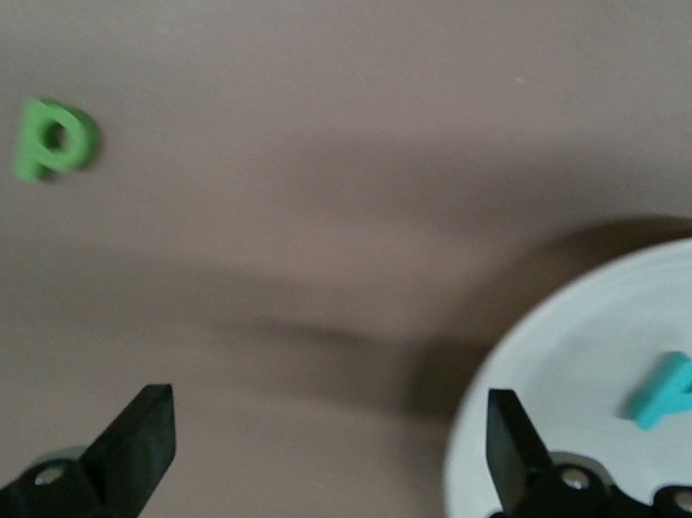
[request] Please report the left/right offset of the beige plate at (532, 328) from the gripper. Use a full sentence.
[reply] The left-right offset of the beige plate at (532, 328) with respect to the end effector is 0.070 m right.
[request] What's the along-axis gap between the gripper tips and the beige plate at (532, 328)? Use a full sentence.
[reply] Counting only the direction the gripper points, the beige plate at (532, 328) is ahead of the jaw tips by 0.029 m.
